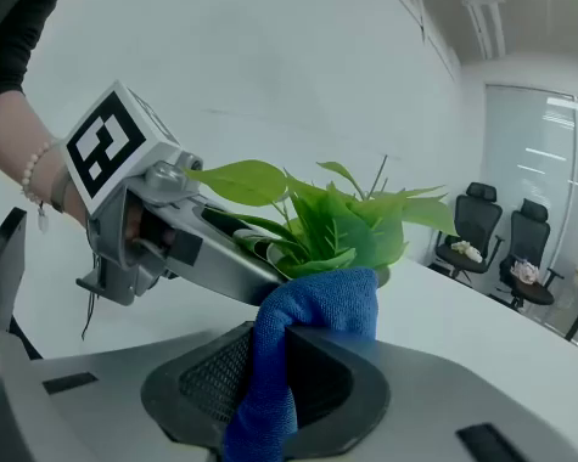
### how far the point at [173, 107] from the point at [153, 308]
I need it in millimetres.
451 millimetres

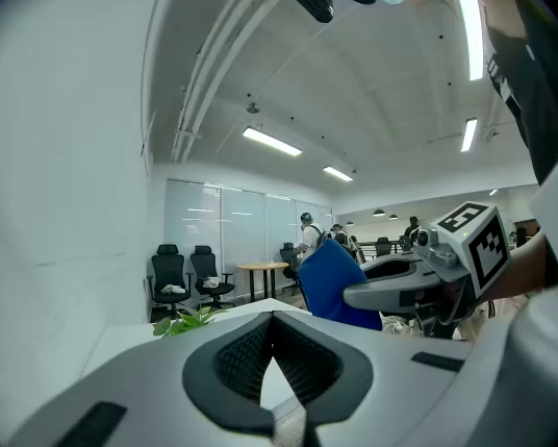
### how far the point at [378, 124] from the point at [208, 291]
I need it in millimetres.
5024 millimetres

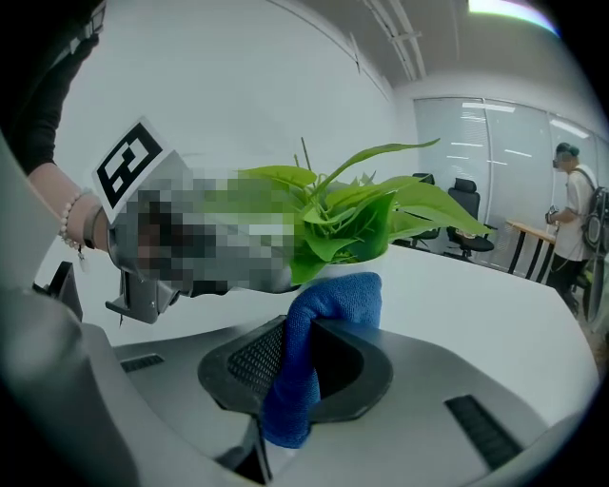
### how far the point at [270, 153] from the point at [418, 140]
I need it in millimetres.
2386 millimetres

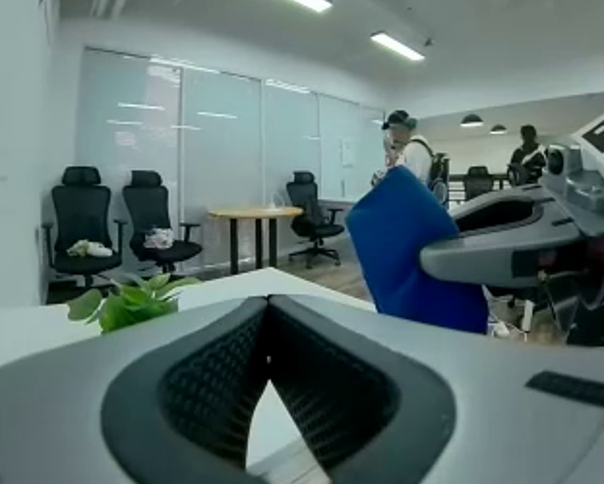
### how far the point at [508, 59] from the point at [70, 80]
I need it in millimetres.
6200 millimetres

